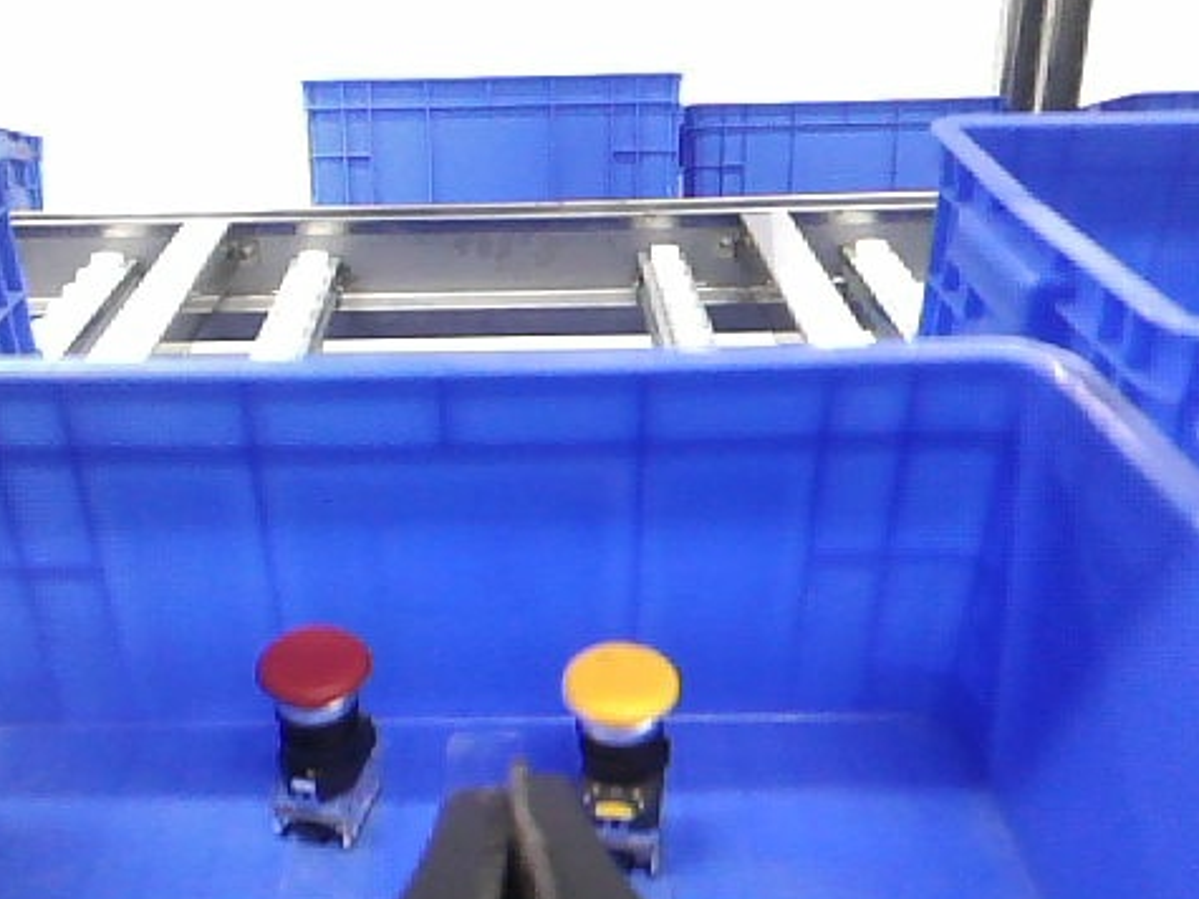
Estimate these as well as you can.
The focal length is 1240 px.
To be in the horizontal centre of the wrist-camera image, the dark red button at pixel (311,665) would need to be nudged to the right.
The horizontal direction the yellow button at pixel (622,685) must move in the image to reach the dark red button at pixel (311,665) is left.
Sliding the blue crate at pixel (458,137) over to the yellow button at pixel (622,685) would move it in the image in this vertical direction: down.
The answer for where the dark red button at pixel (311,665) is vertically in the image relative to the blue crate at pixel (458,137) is down.
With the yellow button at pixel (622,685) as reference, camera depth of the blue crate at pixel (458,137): farther.
